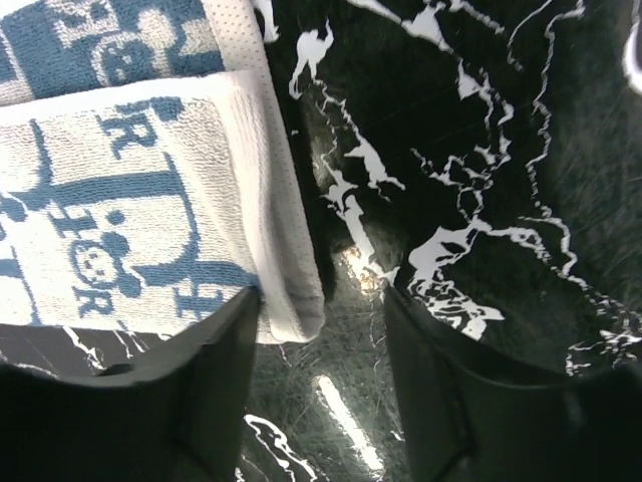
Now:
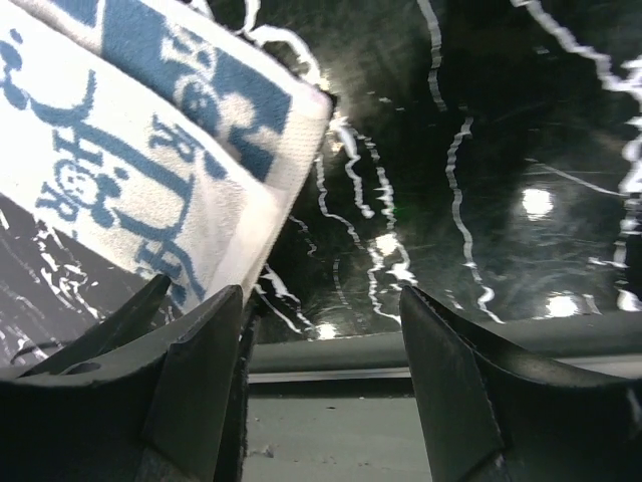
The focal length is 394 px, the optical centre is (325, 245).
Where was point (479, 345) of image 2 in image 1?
on the gripper
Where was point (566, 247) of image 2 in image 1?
out of view
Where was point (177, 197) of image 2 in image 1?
moved
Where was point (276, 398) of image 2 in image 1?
out of view
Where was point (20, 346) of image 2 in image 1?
out of view
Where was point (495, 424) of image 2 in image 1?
on the gripper
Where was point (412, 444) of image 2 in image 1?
out of view
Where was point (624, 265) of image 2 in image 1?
out of view
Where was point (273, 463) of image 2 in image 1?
out of view
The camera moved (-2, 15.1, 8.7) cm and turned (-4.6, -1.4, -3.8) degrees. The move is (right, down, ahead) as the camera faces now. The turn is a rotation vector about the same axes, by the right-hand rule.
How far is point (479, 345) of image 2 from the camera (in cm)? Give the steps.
Same point in image 1: it moves with the camera, so can't triangulate
Estimated depth ≈ 8.8 cm
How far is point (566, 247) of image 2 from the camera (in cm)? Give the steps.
Same point in image 1: out of view, so can't triangulate
Estimated depth ≈ 14.2 cm
